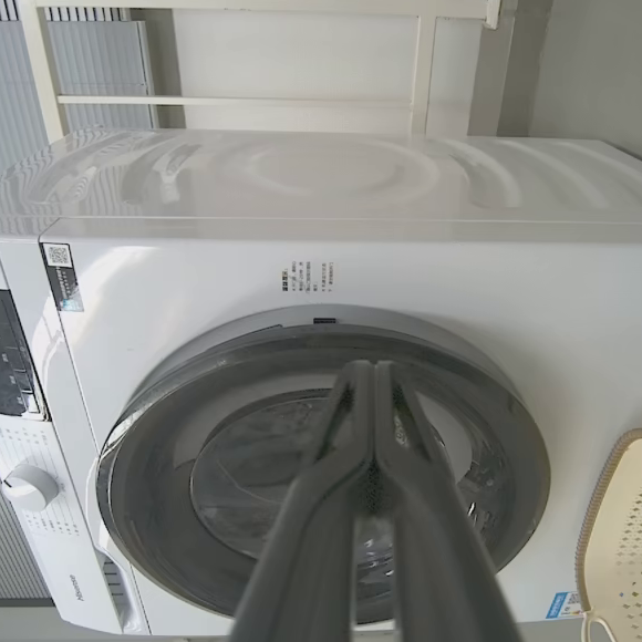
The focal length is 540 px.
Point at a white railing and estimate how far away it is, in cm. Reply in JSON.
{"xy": [428, 6], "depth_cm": 105.9}
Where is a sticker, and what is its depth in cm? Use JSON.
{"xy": [54, 249], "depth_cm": 44.5}
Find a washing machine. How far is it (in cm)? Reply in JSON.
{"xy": [173, 269], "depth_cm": 45.6}
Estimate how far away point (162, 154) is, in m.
0.649
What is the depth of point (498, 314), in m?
0.493
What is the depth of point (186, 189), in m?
0.544
